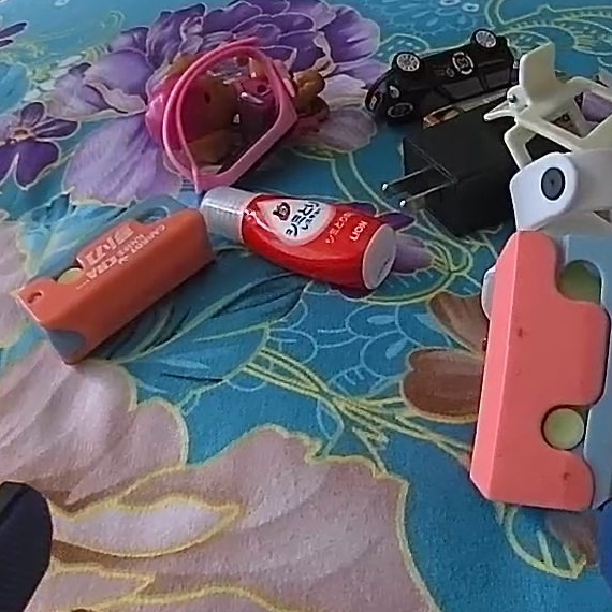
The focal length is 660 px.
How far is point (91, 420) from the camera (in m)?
0.198
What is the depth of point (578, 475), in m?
0.146
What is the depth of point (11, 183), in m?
0.300
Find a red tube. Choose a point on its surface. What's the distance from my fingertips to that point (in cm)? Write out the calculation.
Where the fingertips would meet: at (319, 467), depth ≈ 13.1 cm
Red tube: at (335, 243), depth ≈ 21.4 cm
Forward = object depth − fingertip depth = 21.4 − 13.1 = 8.3 cm
Right of the fingertips ≈ 0.5 cm
Down from the fingertips ≈ -5.2 cm
Total distance = √(forward² + right² + down²) = √(8.3² + 0.5² + (-5.2)²) = 9.8 cm
